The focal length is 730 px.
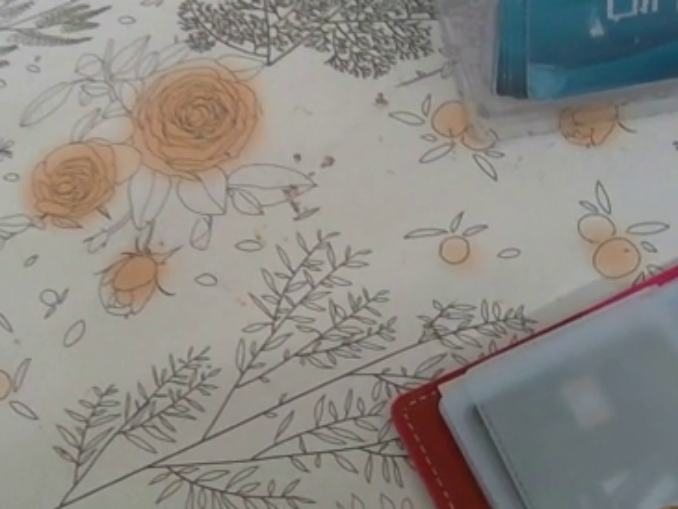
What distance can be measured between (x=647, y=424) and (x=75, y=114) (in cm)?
18.5

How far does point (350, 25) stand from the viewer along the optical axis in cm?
23.8

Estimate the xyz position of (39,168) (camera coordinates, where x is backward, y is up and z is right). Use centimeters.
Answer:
(-22.0, 2.7, -9.3)

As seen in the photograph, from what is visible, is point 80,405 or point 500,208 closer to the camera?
point 80,405

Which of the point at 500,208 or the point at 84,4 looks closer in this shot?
the point at 500,208

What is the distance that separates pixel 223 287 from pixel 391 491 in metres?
0.071

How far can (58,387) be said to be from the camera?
0.634 feet

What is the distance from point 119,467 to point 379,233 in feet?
0.313

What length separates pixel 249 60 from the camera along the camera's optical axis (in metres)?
0.234

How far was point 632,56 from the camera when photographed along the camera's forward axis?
21.3 cm

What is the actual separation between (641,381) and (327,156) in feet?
0.341

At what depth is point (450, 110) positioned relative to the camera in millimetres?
225

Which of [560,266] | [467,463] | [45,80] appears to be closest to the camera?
[467,463]

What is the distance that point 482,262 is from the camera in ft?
0.676

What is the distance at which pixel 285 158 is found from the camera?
0.220 metres

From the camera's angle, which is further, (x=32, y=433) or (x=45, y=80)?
(x=45, y=80)

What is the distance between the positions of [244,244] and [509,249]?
74mm

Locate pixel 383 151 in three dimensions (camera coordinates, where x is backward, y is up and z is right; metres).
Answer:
(-0.220, 0.030, 0.013)

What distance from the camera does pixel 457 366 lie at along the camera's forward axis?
19.5 cm

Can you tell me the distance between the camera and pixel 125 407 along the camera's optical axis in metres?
0.191

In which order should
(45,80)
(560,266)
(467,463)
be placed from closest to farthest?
(467,463)
(560,266)
(45,80)

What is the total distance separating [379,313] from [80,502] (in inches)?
3.68

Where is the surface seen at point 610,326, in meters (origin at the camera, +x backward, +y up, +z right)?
(-0.191, -0.018, 0.068)
